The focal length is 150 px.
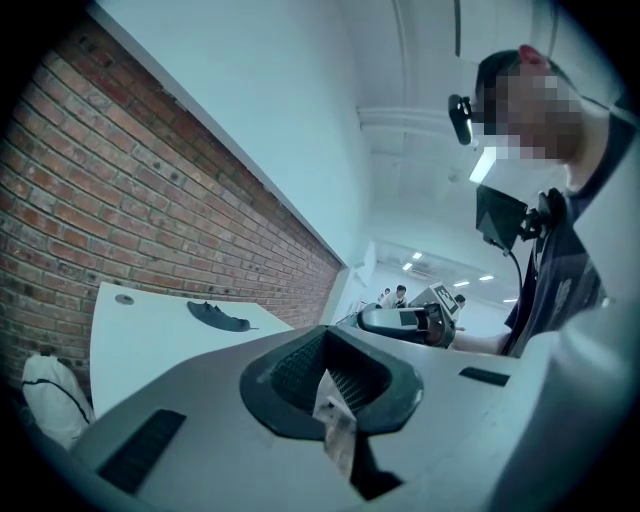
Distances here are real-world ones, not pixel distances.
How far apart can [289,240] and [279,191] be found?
47.1 centimetres

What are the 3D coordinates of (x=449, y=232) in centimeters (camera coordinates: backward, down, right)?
(-216.4, -38.1, 219.0)

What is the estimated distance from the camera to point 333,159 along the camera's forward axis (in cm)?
113.9

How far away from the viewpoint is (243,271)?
86.2 centimetres

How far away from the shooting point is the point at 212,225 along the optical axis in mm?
617

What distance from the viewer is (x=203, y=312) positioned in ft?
1.502

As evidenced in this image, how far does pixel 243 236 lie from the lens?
0.797m

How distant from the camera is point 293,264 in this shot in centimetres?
133.9

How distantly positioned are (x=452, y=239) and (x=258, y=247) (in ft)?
9.458

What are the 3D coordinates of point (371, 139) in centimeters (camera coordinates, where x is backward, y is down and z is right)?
(-175.9, -160.5, 67.5)

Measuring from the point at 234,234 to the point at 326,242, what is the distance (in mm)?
930

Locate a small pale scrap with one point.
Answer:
[334, 419]

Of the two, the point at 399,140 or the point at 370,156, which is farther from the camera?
the point at 370,156

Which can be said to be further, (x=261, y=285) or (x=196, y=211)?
(x=261, y=285)

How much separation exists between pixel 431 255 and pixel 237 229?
2.748 meters

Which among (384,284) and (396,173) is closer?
(396,173)

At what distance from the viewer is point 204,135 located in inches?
16.93

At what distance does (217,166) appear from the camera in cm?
54.0
